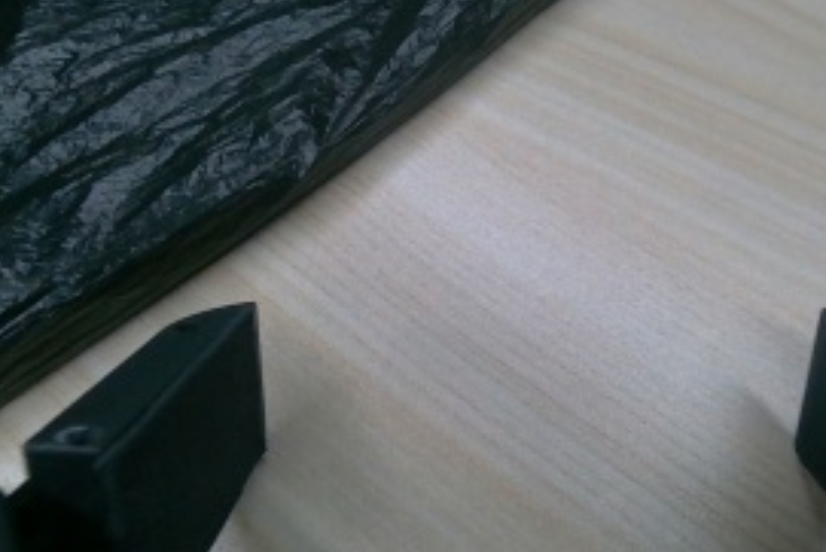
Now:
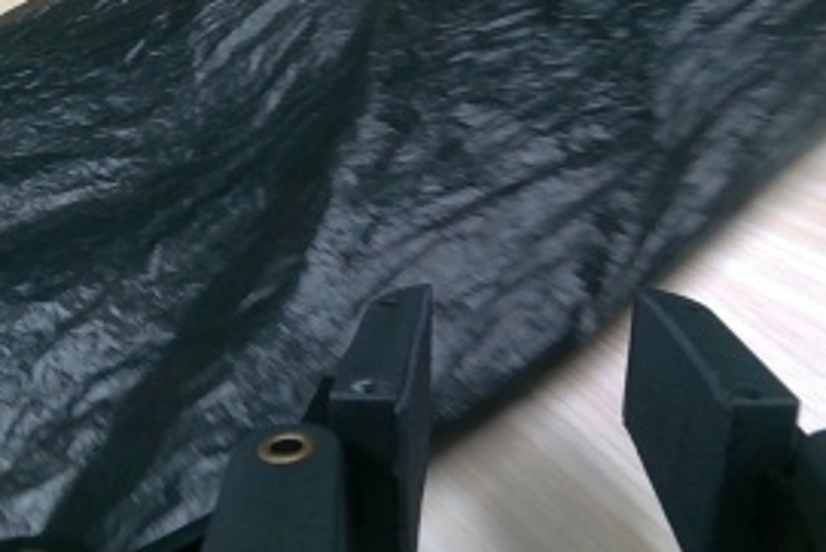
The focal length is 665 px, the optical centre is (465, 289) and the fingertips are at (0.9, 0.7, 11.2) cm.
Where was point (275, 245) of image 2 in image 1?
out of view
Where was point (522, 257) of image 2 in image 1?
[242, 93]
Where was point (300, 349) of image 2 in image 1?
out of view
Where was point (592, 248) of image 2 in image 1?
[321, 83]
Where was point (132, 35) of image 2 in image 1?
out of view
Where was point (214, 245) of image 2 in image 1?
out of view
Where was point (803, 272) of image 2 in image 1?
[543, 109]
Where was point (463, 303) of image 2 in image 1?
[167, 138]
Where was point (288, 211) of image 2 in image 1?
out of view
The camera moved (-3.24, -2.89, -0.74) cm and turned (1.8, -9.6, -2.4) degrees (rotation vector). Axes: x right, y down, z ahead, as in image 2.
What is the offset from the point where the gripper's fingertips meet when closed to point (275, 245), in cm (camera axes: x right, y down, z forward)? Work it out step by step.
In image 1: out of view, so can't triangulate
Depth by eye ≈ 15.5 cm
Right of the camera = (x − centre x) × depth ÷ focal length = (275 − 465) × 15.5 ÷ 665 = -4.4 cm
Down from the camera = (y − centre y) × depth ÷ focal length = (245 − 289) × 15.5 ÷ 665 = -1.0 cm
From the fingertips = (right, down, depth) − fingertips = (-4.4, -1.0, 15.5) − (0.9, 0.7, 11.2) = (-5.3, -1.7, 4.3) cm
Between the fingers? no
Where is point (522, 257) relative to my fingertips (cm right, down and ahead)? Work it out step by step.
In image 1: (242, 93)
Lens distortion: small
Corrected for the turn = (242, 93) rotated by (-1.8, 9.6, 2.4) degrees = (369, 116)
Parallax in x = 369 − 522 = -153 px
Pixels from centre = 369 − 465 = -96 px
Depth = (focal length × move right − pixels from centre × move ahead) ÷ parallax = (665 × (-3.24) − (-96) × (-0.74)) ÷ (-153) = (-2154.6 − 71.04) ÷ (-153) = -2225.64 ÷ (-153) = 14.5 cm
Right of the camera = (x − centre x) × depth ÷ focal length = (522 − 465) × 14.5 ÷ 665 = 1.2 cm
Down from the camera = (y − centre y) × depth ÷ focal length = (257 − 289) × 14.5 ÷ 665 = -0.7 cm
From the fingertips = (right, down, depth) − fingertips = (1.2, -0.7, 14.5) − (0.9, 0.7, 11.2) = (0.3, -1.4, 3.3) cm
Between the fingers? no
